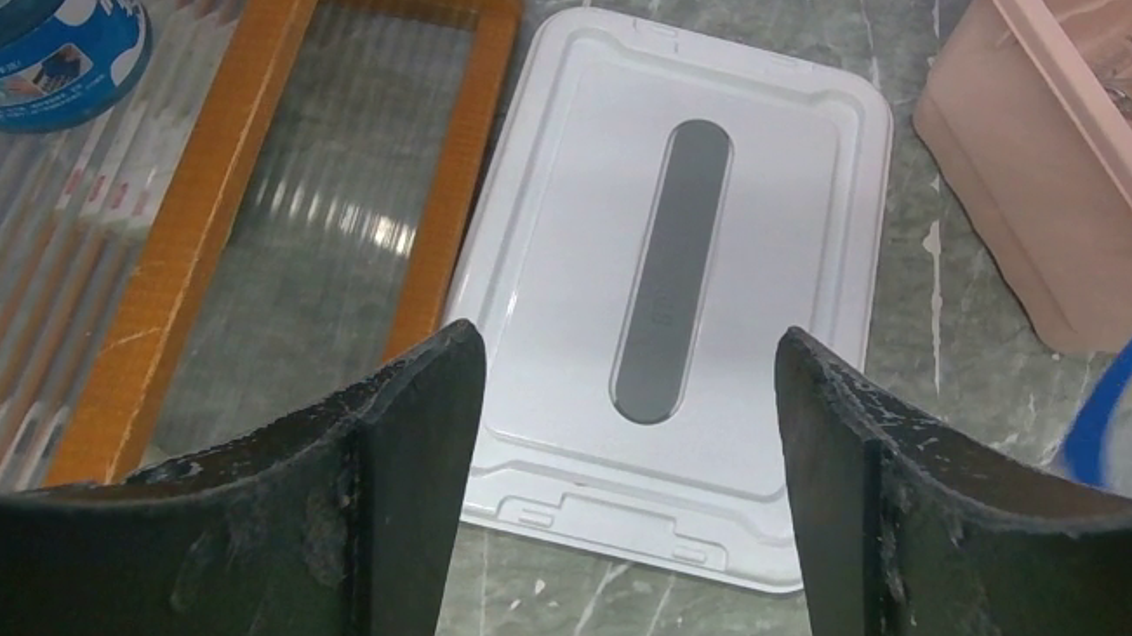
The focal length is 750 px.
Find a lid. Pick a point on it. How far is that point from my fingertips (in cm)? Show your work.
Where the fingertips would meet: pixel (627, 339), depth ≈ 14.9 cm
Lid: pixel (673, 237), depth ≈ 39.9 cm
Ahead = object depth − fingertip depth = 39.9 − 14.9 = 25.0 cm
Right of the fingertips ≈ 1.4 cm
Down from the fingertips ≈ -2.5 cm
Total distance = √(ahead² + right² + down²) = √(25.0² + 1.4² + (-2.5)²) = 25.2 cm
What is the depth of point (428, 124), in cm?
41.6
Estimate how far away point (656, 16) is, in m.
0.463
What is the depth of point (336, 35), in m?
0.425
